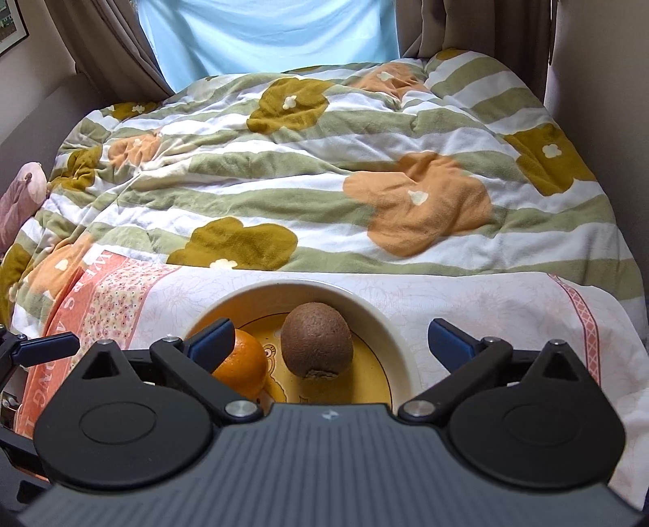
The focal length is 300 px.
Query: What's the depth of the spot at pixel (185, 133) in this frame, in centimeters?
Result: 84 centimeters
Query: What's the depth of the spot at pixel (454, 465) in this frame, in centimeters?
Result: 4 centimeters
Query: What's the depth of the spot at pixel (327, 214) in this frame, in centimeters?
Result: 55 centimeters
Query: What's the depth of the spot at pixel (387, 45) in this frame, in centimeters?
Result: 107 centimeters
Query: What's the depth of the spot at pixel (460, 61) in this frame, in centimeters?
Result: 74 centimeters
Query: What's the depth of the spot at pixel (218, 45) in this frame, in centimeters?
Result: 112 centimeters
